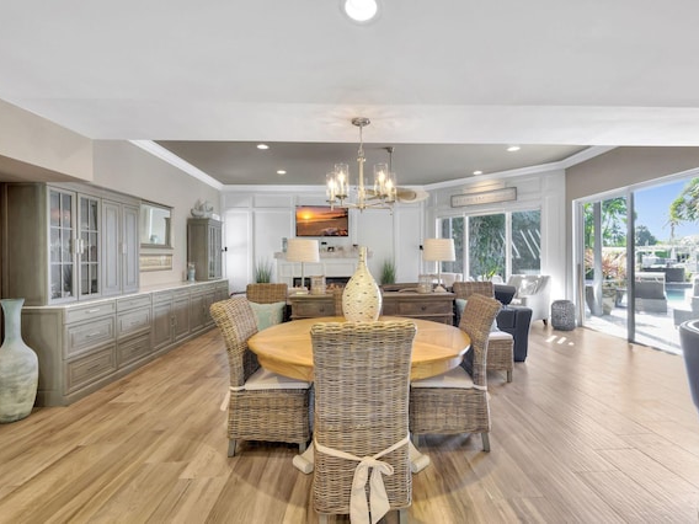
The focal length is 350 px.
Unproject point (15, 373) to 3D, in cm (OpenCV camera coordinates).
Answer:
(-242, 81, 267)

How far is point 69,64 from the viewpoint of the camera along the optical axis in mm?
2027

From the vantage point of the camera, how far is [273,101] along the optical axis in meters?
2.35

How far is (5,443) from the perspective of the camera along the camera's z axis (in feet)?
7.77

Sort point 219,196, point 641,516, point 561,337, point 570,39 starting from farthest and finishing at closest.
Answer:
point 219,196, point 561,337, point 570,39, point 641,516

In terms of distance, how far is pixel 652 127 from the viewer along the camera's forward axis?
2.67 m

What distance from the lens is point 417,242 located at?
25.5 ft

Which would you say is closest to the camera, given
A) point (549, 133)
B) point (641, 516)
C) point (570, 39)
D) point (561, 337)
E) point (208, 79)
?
point (641, 516)

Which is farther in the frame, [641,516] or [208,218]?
[208,218]

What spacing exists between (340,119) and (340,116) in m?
0.07

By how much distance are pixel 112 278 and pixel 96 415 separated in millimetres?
1556

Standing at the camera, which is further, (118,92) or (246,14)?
(118,92)

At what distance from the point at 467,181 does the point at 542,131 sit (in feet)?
14.4

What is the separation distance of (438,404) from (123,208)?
3.95m

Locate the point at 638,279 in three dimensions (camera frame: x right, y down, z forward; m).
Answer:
(3.89, 0.24, 4.55)

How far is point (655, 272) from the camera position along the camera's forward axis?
14.2 feet

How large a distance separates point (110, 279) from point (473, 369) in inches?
145

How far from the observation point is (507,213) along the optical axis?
6.67 metres

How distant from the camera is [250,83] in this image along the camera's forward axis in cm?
219

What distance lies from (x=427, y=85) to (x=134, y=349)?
12.5 feet

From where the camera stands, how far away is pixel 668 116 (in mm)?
2434

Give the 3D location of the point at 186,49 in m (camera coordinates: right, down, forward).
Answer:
(-0.88, -1.15, 1.95)

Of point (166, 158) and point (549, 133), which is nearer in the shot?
point (549, 133)
